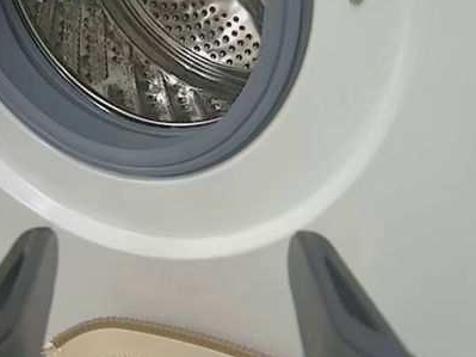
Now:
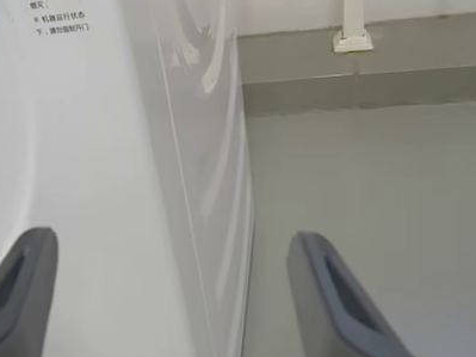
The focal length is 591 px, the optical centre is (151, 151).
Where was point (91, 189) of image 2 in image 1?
[455, 128]
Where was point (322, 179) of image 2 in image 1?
out of view
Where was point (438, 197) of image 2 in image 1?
out of view
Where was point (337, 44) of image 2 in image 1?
out of view
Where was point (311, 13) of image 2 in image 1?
out of view
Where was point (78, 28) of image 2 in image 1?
out of view
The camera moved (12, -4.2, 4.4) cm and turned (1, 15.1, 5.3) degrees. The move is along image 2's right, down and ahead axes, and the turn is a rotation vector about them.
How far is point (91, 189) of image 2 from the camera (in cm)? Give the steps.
Same point in image 1: (455, 128)
Lens distortion: small
Corrected for the turn = (455, 128) rotated by (-1, -15.1, -5.3) degrees = (275, 121)
Parallax in x = 275 - 91 = 184 px
Pixels from centre = 275 - 151 = 124 px
Depth = (focal length * move right - pixels from centre * move ahead) / parallax = (591 * 12 - 124 * 4.4) / 184 = (7092 - 545.6) / 184 = 6546.4 / 184 = 35.6 cm
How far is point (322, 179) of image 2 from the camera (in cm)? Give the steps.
Same point in image 1: out of view, so can't triangulate
Estimated depth ≈ 91.6 cm
